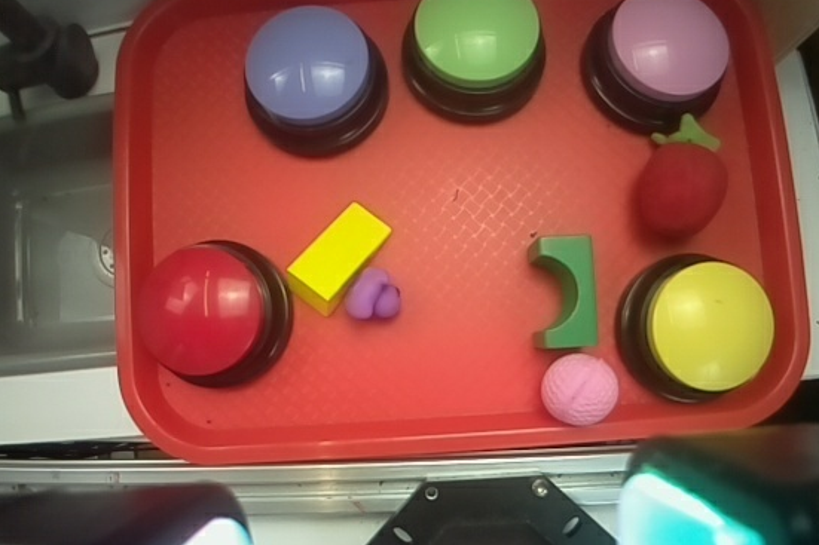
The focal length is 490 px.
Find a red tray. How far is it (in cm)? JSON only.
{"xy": [439, 382], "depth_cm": 31.5}
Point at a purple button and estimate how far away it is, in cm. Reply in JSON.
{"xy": [306, 60], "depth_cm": 28.9}
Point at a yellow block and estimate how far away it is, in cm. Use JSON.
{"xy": [323, 273], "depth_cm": 30.1}
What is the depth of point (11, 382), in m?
0.324
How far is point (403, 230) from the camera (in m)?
0.319
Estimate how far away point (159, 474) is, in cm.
31.7
